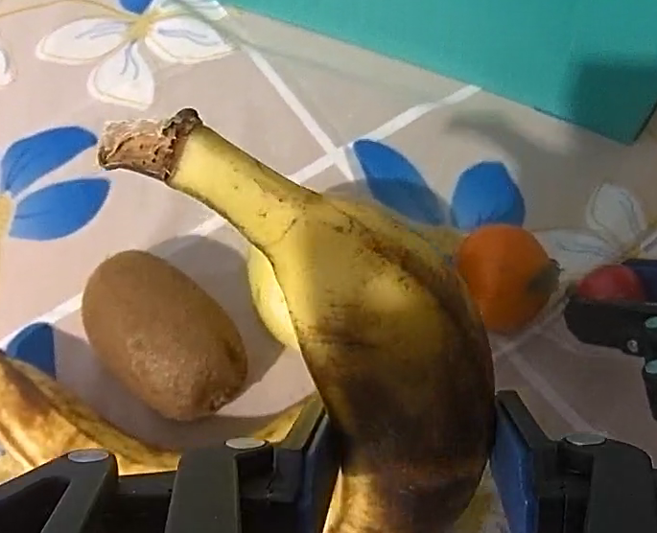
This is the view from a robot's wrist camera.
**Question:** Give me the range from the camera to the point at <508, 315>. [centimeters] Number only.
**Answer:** 27.0

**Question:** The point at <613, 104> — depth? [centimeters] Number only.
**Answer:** 33.1

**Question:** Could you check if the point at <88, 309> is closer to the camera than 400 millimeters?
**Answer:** yes

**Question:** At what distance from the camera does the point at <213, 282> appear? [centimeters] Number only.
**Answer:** 29.5

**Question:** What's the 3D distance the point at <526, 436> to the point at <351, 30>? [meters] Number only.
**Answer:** 0.290

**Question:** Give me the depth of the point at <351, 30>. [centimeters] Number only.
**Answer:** 35.8

